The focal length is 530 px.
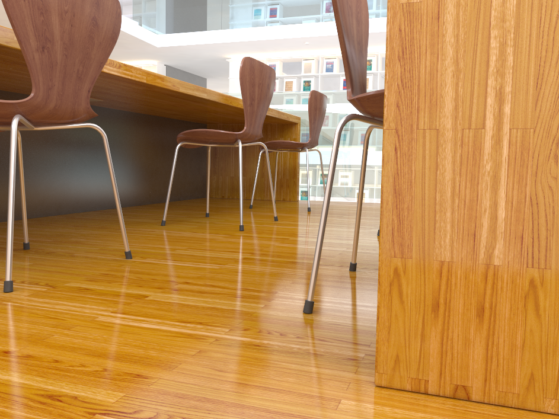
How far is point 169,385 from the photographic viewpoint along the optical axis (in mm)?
634

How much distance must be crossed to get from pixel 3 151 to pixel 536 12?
220 centimetres

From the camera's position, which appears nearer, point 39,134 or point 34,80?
point 34,80

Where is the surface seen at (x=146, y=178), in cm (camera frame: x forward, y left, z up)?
(324, 83, 19)

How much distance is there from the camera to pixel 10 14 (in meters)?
1.06

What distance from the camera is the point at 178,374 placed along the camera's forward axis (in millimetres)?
666

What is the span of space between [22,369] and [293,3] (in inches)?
347

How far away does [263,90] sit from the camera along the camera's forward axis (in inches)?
88.5

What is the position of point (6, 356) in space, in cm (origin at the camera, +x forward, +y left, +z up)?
(72, 37, -20)

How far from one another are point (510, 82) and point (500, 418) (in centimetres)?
36

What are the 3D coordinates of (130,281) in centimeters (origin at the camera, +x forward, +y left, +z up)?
(118, 33, -16)

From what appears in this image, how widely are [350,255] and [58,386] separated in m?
1.06

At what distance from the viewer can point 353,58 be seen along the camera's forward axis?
3.55 ft

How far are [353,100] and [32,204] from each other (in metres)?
1.91

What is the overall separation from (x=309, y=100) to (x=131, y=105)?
38.2 inches

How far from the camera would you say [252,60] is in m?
2.11

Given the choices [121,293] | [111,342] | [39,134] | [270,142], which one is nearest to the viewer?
[111,342]

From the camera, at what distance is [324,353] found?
0.75 m

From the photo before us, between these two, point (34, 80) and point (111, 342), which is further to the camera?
point (34, 80)

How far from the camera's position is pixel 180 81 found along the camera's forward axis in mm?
2167

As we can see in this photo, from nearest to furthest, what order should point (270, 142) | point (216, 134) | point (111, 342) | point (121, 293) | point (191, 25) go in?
point (111, 342) → point (121, 293) → point (216, 134) → point (270, 142) → point (191, 25)

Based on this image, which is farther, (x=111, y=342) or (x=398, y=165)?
(x=111, y=342)

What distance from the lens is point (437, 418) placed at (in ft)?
1.87
